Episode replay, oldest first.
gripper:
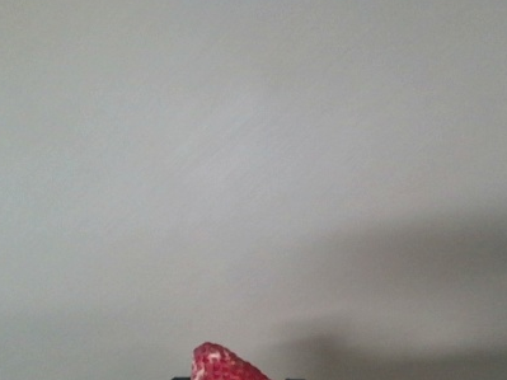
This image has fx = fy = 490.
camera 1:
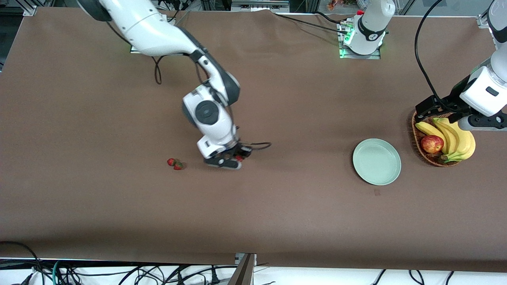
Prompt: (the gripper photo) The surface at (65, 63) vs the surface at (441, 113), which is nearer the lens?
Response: the surface at (441, 113)

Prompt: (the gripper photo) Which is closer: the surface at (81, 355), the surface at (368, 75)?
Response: the surface at (368, 75)

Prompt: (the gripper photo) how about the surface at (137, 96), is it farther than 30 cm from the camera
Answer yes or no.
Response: no

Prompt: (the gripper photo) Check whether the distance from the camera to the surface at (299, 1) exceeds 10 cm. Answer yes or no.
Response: yes

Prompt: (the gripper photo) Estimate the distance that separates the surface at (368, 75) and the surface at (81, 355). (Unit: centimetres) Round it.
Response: roughly 18 cm

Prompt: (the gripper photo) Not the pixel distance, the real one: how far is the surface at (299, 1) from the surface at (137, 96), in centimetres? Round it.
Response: roughly 8 cm

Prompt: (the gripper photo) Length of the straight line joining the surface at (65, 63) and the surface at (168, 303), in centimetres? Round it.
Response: roughly 12 cm

